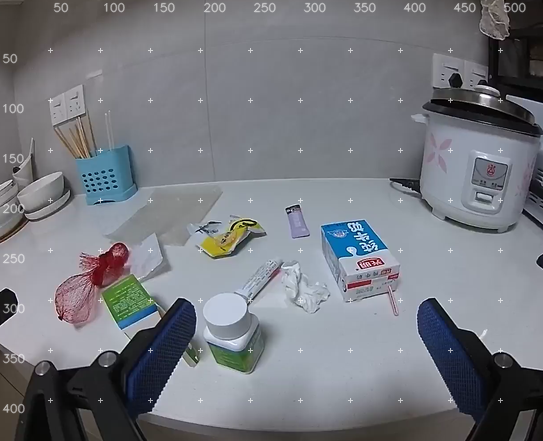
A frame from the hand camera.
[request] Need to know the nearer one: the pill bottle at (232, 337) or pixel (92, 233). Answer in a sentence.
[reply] Of pixel (92, 233) and the pill bottle at (232, 337), the one nearer the lens is the pill bottle at (232, 337).
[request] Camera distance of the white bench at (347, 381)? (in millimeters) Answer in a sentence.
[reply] In camera coordinates, the white bench at (347, 381) has a depth of 202 millimetres.
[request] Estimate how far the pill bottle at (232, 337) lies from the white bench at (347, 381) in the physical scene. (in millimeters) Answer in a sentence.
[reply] The pill bottle at (232, 337) lies at a distance from the white bench at (347, 381) of about 108 millimetres.
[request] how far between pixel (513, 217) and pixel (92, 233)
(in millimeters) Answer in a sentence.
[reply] The real-world distance between pixel (513, 217) and pixel (92, 233) is approximately 820 millimetres.
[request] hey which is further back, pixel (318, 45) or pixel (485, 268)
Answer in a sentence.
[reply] Ranking pixel (318, 45) and pixel (485, 268) by depth, the farther comes out as pixel (318, 45).
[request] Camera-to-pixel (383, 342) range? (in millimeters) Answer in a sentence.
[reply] Judging by eye, pixel (383, 342) is 232 millimetres from the camera.
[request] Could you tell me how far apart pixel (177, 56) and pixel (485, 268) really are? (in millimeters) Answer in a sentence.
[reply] Between pixel (177, 56) and pixel (485, 268), the distance is 732 millimetres.
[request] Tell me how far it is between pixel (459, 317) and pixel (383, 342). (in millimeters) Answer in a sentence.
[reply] From pixel (459, 317) to pixel (383, 342) it is 101 millimetres.
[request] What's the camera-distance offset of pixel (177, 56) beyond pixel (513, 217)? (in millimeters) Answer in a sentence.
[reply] Measured from the camera, pixel (177, 56) sits behind pixel (513, 217) by 185 millimetres.
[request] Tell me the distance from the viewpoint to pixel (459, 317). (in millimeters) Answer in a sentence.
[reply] Pixel (459, 317) has a depth from the camera of 238 millimetres.
